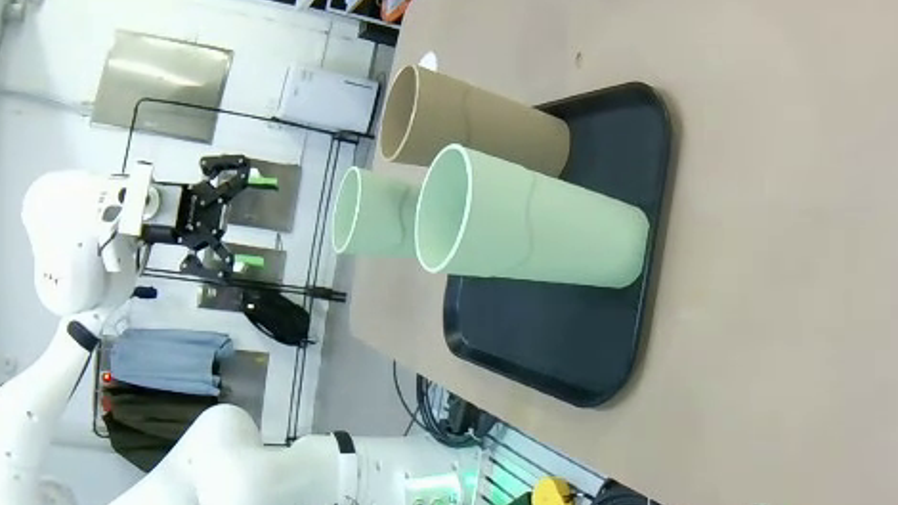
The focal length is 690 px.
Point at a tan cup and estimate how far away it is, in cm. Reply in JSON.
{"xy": [434, 109], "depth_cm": 53.1}
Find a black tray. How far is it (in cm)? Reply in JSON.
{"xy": [566, 339], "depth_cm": 59.4}
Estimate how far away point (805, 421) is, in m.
0.38
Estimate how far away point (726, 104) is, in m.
0.46
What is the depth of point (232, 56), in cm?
364.5
